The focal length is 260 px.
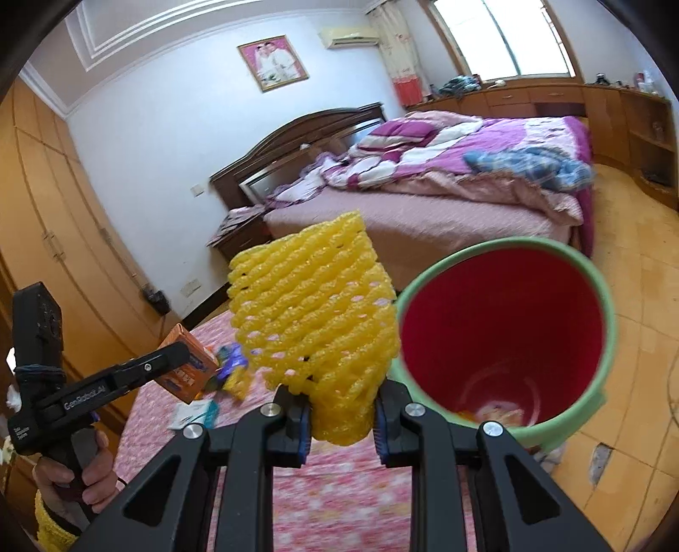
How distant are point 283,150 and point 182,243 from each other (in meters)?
1.219

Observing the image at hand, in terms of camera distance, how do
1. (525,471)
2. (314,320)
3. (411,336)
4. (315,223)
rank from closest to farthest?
(525,471) → (314,320) → (411,336) → (315,223)

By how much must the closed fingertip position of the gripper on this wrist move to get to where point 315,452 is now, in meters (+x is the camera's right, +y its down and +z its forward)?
(-0.024, 0.109, 0.080)

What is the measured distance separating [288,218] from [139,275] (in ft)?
4.101

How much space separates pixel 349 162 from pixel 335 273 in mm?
2027

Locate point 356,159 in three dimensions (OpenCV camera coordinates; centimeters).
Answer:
(11.7, -101.7, 176.0)

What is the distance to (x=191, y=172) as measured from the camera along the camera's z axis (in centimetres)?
175.0

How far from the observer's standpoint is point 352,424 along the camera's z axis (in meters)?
0.083

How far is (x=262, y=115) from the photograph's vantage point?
191.6cm

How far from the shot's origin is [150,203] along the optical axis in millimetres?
1628

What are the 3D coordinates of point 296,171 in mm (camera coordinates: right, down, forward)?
(-390, -1106, 2122)

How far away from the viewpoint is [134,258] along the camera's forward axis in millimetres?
1649

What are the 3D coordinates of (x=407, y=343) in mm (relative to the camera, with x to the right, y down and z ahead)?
(75, 54, 283)

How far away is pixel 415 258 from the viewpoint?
0.799m

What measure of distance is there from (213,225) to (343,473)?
2237mm

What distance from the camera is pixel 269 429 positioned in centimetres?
7.1

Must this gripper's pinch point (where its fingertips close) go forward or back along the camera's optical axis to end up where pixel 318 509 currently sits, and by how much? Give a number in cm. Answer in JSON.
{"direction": "forward", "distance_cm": 3.1}

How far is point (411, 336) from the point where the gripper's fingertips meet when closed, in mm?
183

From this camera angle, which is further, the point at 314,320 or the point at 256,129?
the point at 256,129

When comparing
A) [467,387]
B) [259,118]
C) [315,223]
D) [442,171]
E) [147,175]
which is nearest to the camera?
[467,387]

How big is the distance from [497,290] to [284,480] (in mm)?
337

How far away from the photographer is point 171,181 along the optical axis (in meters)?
1.678

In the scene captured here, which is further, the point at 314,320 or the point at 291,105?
the point at 291,105

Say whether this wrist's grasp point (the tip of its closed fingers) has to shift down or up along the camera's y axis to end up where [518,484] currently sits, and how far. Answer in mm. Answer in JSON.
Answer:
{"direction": "down", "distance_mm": 17}

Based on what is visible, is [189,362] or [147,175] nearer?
[189,362]

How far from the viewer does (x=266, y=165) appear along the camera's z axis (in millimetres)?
2049

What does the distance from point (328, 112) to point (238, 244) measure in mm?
1660
